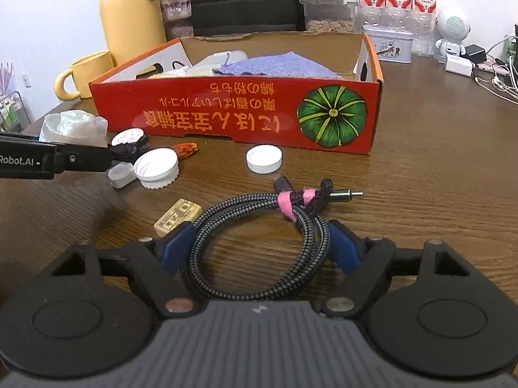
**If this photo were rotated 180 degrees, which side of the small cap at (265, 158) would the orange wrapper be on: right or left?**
right

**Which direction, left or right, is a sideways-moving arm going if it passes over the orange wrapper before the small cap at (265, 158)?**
right

